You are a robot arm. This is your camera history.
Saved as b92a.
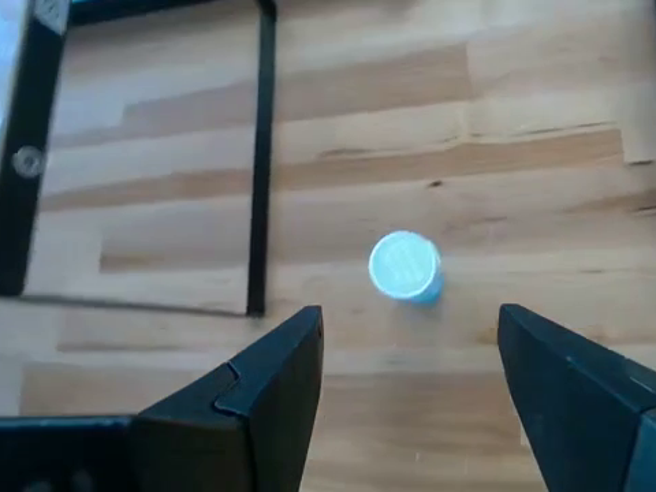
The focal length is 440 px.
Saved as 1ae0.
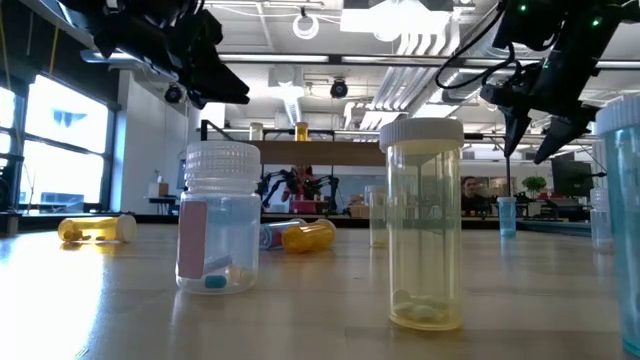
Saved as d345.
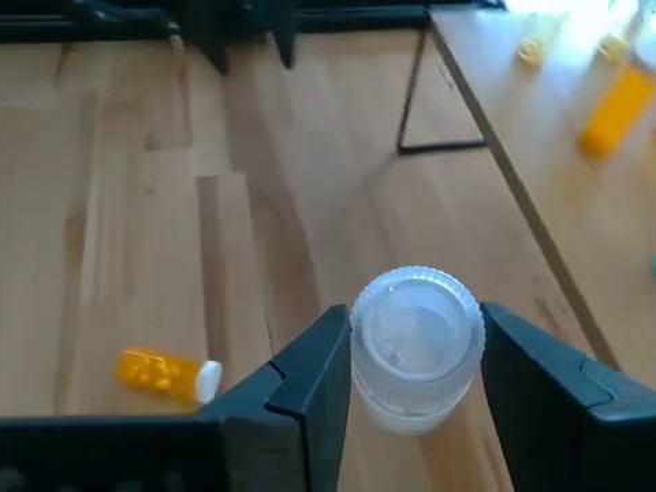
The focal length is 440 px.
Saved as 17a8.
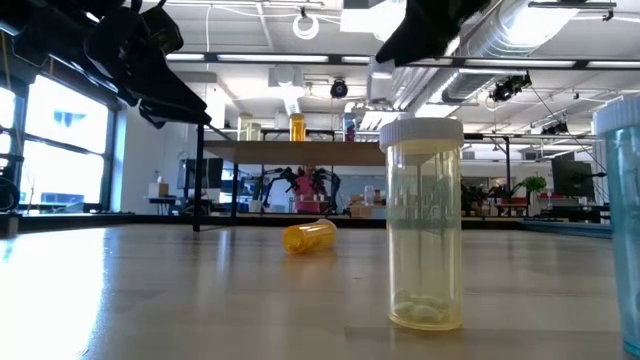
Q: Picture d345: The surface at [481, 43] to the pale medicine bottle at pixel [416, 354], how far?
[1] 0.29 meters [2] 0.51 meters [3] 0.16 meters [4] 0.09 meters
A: 1
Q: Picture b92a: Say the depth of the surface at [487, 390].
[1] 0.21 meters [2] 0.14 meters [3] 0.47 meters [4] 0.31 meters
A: 1
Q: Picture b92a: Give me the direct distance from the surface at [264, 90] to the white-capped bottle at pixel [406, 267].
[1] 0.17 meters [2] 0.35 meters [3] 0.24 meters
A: 1
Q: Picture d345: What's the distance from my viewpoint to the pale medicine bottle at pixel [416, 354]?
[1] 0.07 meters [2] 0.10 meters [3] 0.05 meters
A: 2
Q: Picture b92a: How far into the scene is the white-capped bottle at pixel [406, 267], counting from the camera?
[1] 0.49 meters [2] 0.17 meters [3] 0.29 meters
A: 2
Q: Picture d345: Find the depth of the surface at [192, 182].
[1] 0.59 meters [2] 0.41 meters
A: 2
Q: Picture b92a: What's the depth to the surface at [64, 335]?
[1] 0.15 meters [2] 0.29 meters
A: 2
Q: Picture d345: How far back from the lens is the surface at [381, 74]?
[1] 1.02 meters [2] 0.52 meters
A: 2
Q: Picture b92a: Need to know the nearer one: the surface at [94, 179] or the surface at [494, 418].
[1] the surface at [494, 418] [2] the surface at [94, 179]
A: 1
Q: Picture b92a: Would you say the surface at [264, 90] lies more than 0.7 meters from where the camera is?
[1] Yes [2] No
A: 2
